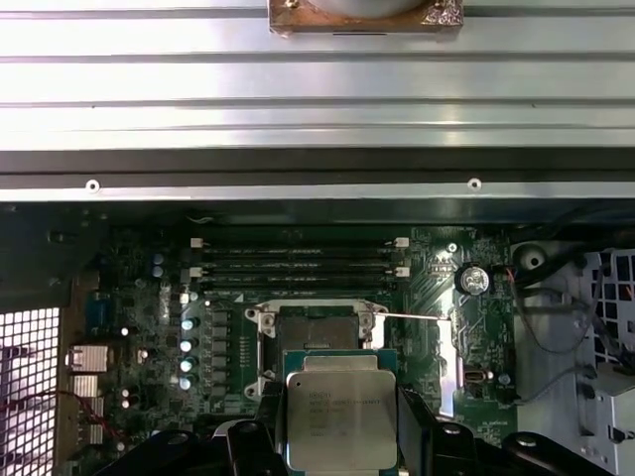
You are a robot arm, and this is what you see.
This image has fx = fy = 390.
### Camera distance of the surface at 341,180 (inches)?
5.5 inches

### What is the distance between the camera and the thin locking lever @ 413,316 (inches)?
11.1 inches

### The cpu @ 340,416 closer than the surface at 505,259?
Yep

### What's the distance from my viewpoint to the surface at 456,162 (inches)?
5.5 inches

